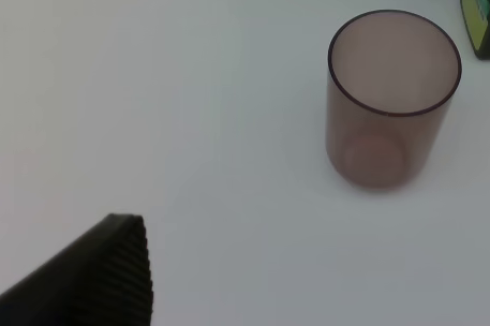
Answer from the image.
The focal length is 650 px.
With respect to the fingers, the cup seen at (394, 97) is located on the right.
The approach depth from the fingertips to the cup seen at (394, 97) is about 0.261 meters.
